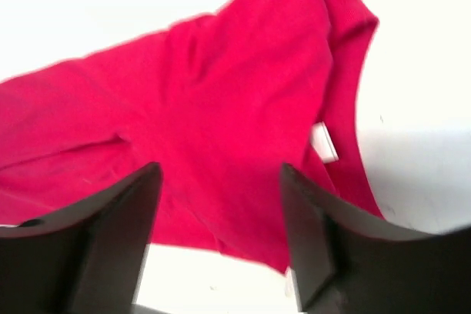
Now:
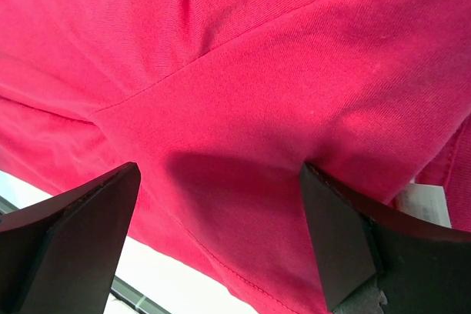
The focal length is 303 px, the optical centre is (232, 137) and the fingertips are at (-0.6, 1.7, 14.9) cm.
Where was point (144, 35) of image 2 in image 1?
[164, 77]
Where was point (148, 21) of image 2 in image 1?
[167, 68]
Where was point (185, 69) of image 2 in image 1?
[190, 93]
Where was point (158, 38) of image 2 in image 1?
[173, 77]
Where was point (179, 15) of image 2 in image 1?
[187, 62]
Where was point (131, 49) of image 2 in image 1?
[154, 87]
